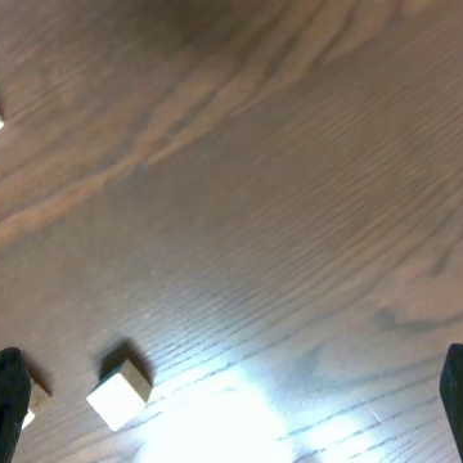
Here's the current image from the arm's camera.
left or right from the gripper to the pale cream block at (117, 399): Left.
the pale cream block at (117, 399) approach-axis distance ahead of gripper: 14 cm.
wrist frame vert delta from the gripper axis to the pale cream block at (117, 399): Down 15 cm.
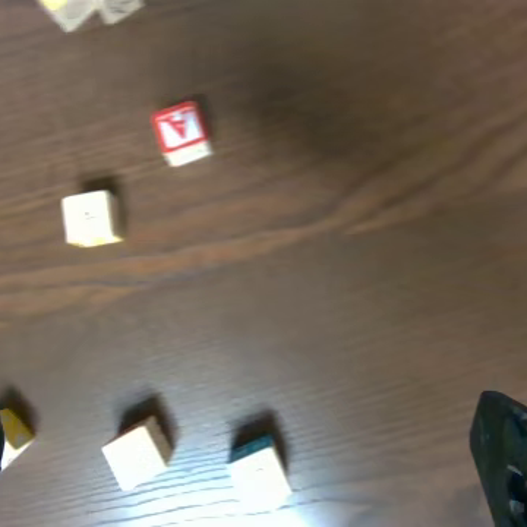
left or right from the gripper to the block at (138, 453): Left.
the block at (138, 453) approach-axis distance ahead of gripper: 15 cm.
wrist frame vert delta from the gripper axis to the red-faced cube: Up 1 cm.
